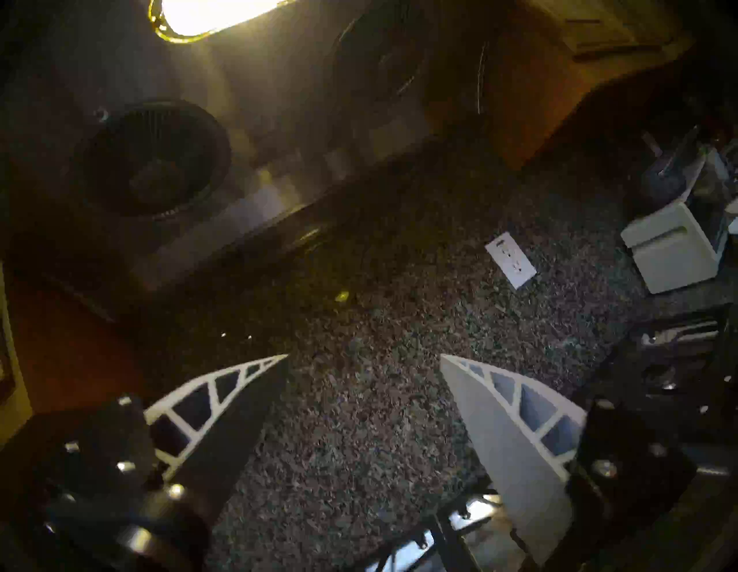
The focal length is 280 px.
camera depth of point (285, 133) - 0.420m.
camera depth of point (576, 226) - 0.613m.
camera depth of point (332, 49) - 0.332m.
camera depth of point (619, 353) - 0.473m.
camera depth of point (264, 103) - 0.354m.
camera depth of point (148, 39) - 0.197m.
